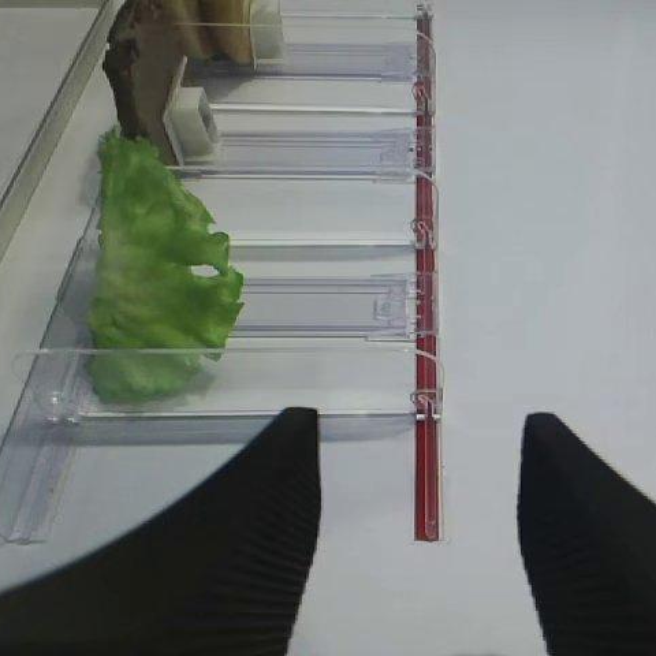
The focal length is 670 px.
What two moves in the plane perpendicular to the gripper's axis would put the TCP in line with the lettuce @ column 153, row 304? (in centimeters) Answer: 11.7 centimeters to the left, 3.7 centimeters down.
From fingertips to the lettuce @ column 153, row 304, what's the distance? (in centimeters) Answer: 20.6 centimeters.
